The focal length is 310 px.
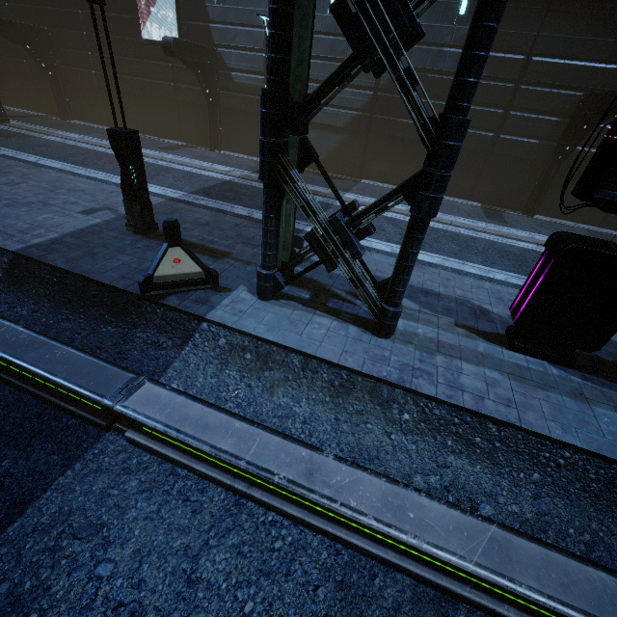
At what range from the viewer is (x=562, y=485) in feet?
15.0

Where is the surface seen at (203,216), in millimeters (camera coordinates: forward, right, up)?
(10062, -3412, 3003)

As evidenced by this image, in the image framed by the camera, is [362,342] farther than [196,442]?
Yes

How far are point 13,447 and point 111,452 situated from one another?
1.41 m

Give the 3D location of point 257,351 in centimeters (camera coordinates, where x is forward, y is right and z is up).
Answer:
(569, -93, -79)

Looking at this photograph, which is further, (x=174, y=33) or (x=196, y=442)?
(x=174, y=33)

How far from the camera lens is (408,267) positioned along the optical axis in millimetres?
5191

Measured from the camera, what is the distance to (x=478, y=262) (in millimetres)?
9625

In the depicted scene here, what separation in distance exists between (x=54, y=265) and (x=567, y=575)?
32.5ft

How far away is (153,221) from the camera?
8.48 metres

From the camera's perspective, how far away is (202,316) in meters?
5.90

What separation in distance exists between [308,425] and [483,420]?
279cm

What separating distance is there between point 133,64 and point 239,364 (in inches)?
875

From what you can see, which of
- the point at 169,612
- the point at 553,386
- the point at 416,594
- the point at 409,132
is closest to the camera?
the point at 169,612

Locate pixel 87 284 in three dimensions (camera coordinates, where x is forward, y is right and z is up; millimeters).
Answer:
(6582, -4721, 504)

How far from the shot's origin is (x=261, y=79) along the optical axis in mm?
16547

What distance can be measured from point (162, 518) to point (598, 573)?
5313 mm

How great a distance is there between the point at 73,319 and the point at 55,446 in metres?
2.83

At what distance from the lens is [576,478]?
454 centimetres

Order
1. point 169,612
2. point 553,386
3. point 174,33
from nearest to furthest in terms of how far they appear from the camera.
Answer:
point 169,612, point 553,386, point 174,33

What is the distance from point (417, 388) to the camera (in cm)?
504

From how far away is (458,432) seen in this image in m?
4.91

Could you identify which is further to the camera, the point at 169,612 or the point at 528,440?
the point at 528,440
